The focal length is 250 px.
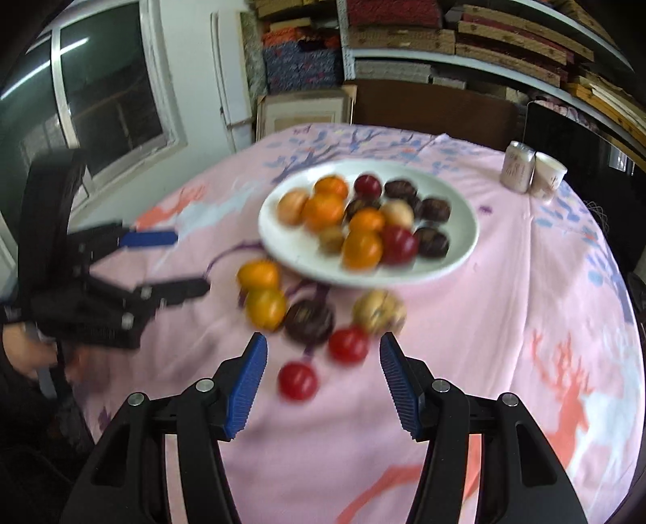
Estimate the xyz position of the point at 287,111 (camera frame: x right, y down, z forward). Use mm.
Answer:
(-221, -964, 1224)

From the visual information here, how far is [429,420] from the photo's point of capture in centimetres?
6.3

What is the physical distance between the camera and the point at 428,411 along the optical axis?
6.7cm

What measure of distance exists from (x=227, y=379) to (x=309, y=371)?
8.7 centimetres

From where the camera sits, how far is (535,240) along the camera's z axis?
0.254 m

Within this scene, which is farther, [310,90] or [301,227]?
[310,90]

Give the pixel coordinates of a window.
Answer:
(101, 93)

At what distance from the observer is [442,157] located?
453 mm

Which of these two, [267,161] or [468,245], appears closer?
[468,245]

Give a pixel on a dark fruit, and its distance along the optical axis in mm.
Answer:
(309,321), 192 mm

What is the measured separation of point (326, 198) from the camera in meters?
0.264

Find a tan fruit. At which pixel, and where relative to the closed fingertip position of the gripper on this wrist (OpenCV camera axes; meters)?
(378,312), offset (0.038, -0.009, 0.046)

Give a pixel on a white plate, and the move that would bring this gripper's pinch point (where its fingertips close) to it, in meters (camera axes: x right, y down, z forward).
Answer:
(464, 238), offset (0.147, -0.075, 0.104)

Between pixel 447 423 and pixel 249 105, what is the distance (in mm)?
1765

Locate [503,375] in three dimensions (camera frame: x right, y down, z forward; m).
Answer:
(0.145, 0.081, 0.151)

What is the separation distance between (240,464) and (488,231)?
36.7 cm

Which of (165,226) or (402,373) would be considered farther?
(165,226)

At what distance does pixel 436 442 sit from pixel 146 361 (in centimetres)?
24.7

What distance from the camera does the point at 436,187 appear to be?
306 millimetres

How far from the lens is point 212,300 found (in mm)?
238

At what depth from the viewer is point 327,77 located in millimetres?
1102
